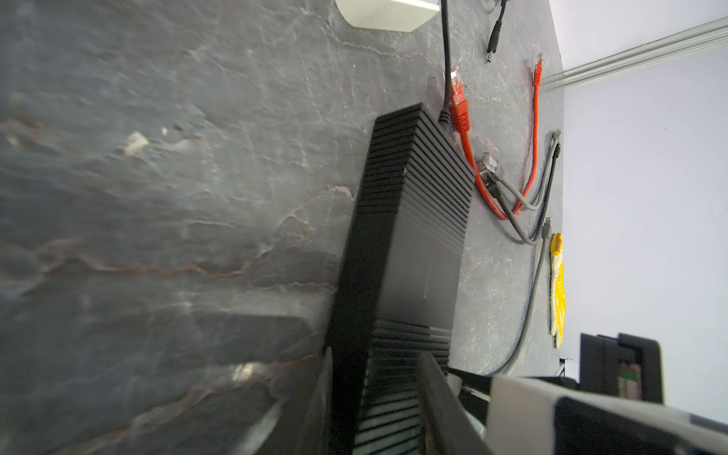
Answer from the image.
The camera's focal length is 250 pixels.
### How far from the surface at column 507, row 127 is the orange plug at column 538, row 74? Reply in plain English.
That's roughly 16.9 cm.

### I want the one farther from the camera, the surface at column 99, row 271 or the surface at column 507, row 127. Reply in plain English.
The surface at column 507, row 127, by depth.

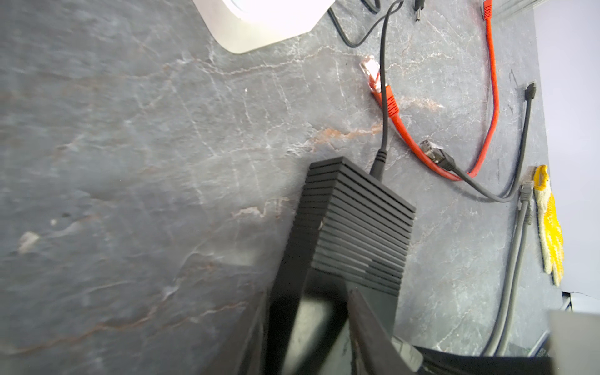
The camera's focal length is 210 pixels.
### How far from the switch at column 354, row 220 is the surface at column 333, row 287? Reply in plain English.
That's roughly 3.0 cm.

### I want the one farther from the camera, the switch at column 354, row 220 or the surface at column 471, row 244. Reply in plain English.
The surface at column 471, row 244, by depth.

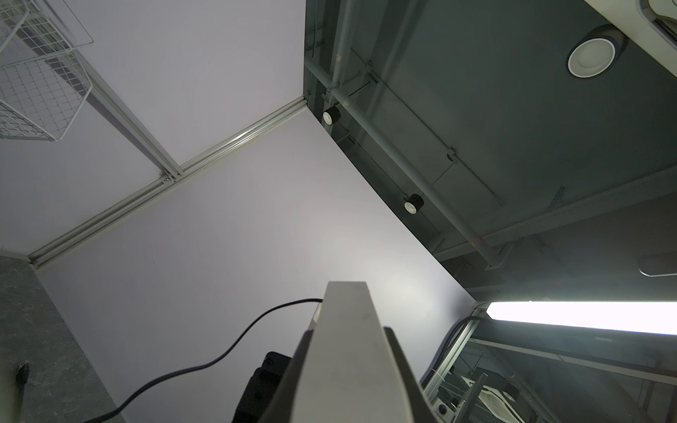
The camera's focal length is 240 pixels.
### How far from the surface at column 516, row 127 is the surface at column 296, row 34? Reply in plain English.
That's roughly 227.9 cm.

### I want the one farther from the camera, the switch at column 348, row 307 or the surface at column 516, row 127. Reply in plain English.
The surface at column 516, row 127, by depth.

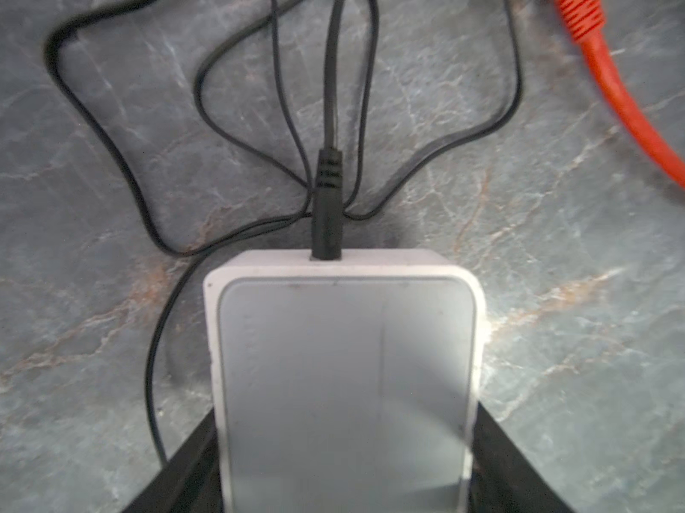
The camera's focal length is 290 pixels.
### How far from the surface at column 51, row 467 is the surface at column 378, row 242? Reply in plain English.
That's roughly 14.8 cm.

